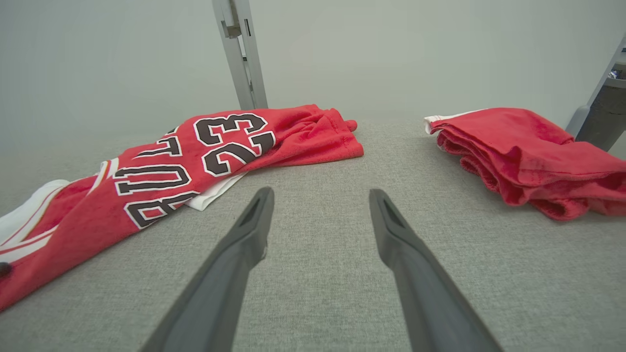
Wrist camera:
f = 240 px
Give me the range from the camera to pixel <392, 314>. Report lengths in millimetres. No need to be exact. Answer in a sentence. The camera sees pixel <392, 314> at a depth of 150 mm.
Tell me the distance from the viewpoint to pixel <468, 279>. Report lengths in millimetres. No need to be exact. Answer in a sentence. Pixel <468, 279> lies at roughly 163 mm from the camera.
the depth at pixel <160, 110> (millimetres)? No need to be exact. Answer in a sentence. In this image, the depth of pixel <160, 110> is roughly 675 mm.
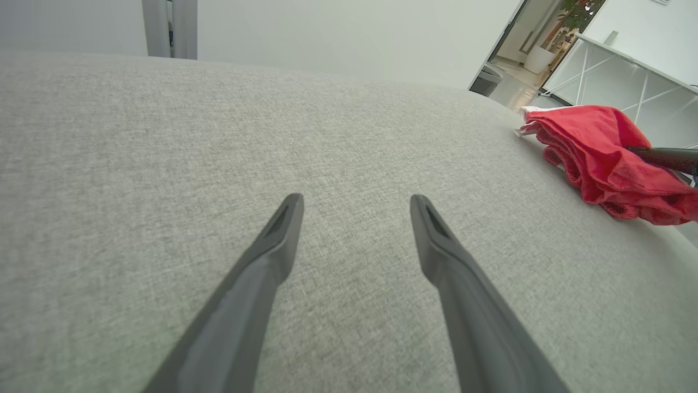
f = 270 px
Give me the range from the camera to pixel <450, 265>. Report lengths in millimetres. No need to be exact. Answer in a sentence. The camera sees pixel <450, 265> at a depth of 73 mm.
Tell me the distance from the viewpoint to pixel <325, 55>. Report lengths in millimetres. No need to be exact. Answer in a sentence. Pixel <325, 55> lies at roughly 611 mm from the camera.
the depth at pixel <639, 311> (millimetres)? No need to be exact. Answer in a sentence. In this image, the depth of pixel <639, 311> is roughly 160 mm.
